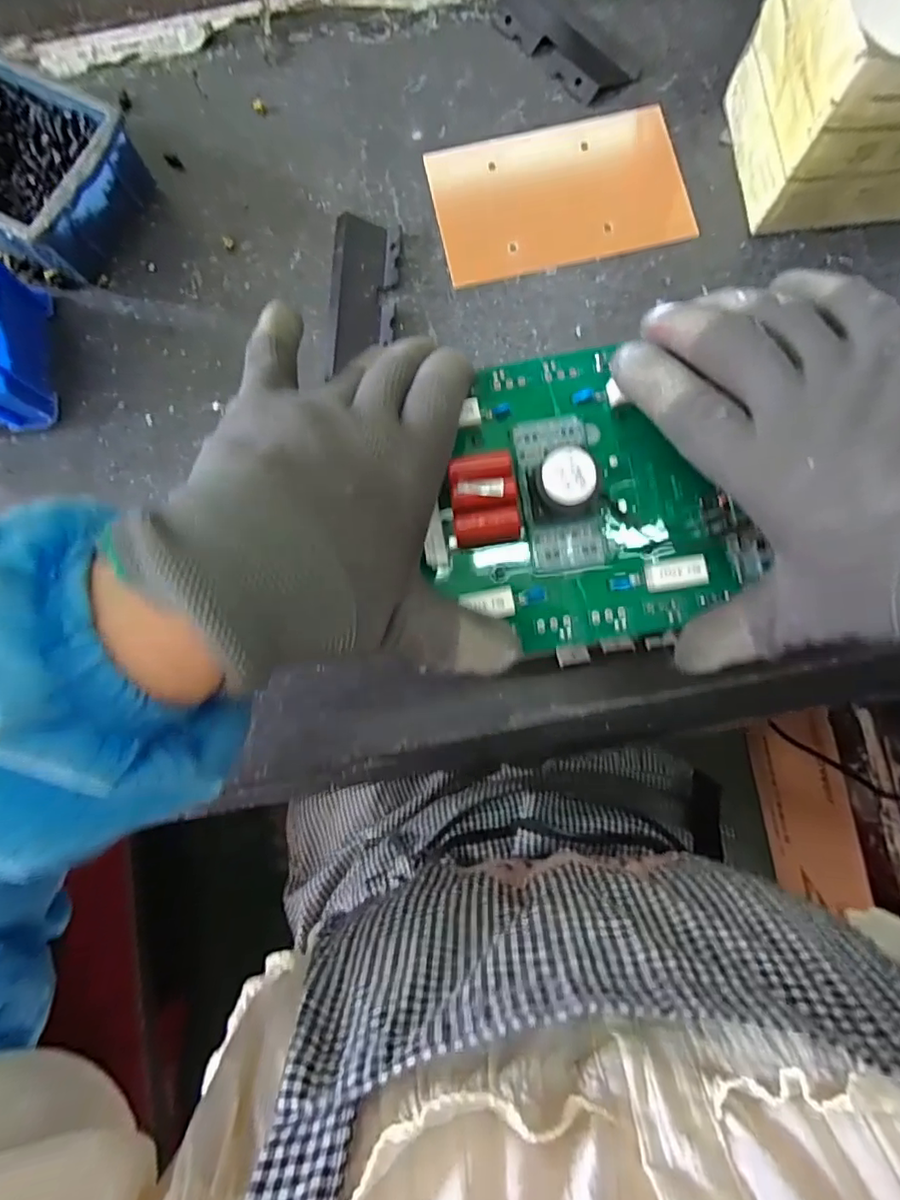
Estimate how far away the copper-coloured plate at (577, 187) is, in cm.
37.6
